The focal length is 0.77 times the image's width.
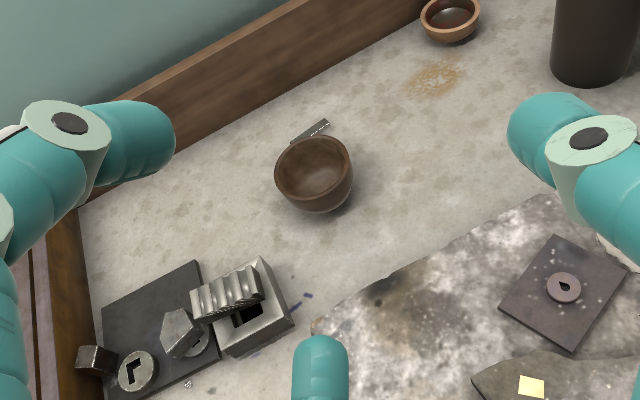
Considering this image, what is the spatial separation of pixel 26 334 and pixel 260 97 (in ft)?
1.042

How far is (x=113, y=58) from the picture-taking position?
19.54 inches

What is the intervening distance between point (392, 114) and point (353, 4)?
121mm

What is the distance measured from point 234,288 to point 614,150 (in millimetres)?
338

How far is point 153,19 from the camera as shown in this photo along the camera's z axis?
1.587ft

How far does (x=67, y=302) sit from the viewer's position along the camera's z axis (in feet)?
1.476

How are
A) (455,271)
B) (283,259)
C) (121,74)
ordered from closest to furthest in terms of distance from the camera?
(455,271)
(283,259)
(121,74)

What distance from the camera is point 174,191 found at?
1.740 feet

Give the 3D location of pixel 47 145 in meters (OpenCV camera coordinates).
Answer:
(-0.048, -0.010, 0.088)

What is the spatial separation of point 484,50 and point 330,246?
0.257 meters

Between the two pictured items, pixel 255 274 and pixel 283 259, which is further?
pixel 283 259

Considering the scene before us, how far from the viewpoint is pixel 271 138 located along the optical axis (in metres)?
0.528

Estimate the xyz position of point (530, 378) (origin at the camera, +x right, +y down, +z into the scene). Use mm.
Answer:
(131, 111, 309)

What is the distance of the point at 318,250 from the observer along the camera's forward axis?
442 mm

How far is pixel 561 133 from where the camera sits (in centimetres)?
10.0

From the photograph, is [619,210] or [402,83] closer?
[619,210]

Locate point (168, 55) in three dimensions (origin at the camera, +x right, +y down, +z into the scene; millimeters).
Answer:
(-158, -151, 517)

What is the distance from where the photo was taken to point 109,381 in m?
0.426

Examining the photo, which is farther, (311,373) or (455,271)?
(455,271)

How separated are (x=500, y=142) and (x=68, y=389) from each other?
1.361 ft

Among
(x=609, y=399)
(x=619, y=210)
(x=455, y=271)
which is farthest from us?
(x=455, y=271)

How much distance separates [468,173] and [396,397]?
0.202 m

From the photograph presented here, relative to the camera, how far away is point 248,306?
401mm
